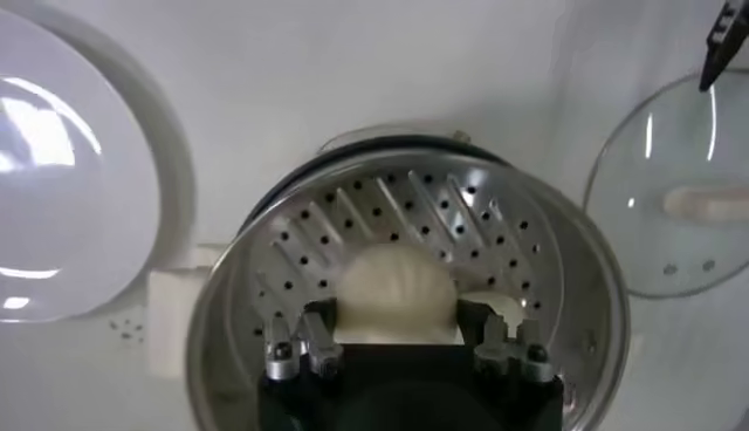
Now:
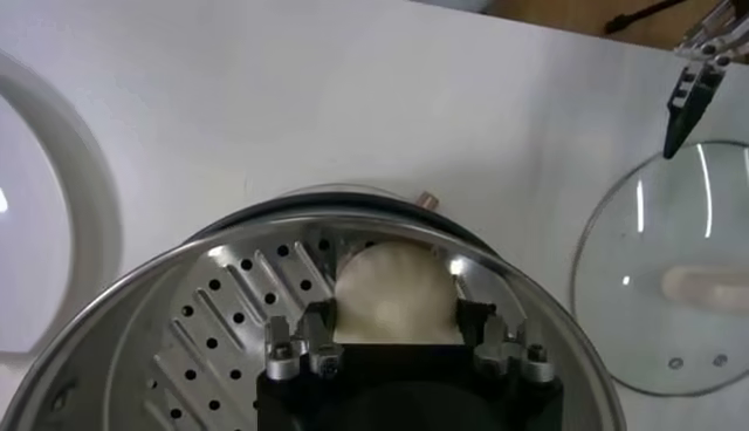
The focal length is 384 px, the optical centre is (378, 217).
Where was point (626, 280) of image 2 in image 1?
[631, 202]
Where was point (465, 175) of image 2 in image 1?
[493, 113]
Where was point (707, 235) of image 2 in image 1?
[709, 159]
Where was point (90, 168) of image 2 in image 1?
[163, 122]
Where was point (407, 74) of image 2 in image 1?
[441, 19]
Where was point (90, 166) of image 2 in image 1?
[163, 121]
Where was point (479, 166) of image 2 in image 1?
[505, 104]
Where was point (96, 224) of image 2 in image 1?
[173, 172]
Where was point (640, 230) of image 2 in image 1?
[647, 155]
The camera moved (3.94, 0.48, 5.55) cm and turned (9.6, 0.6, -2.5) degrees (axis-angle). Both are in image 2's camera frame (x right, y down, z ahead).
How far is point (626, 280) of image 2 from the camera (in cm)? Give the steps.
Match in image 1: (631, 202)
Lens distortion: small
Corrected for the turn = (631, 202) rotated by (-9.6, -0.6, 2.5) degrees = (627, 278)
Parallax in y = 278 - 280 = -2 px, too small to triangulate
Depth by eye: about 41.1 cm
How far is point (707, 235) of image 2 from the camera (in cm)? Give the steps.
Match in image 1: (709, 159)
Lens distortion: small
Corrected for the turn = (709, 159) rotated by (-9.6, -0.6, 2.5) degrees = (700, 238)
Parallax in x = 700 - 707 = -7 px, too small to triangulate
Depth by eye: about 41.3 cm
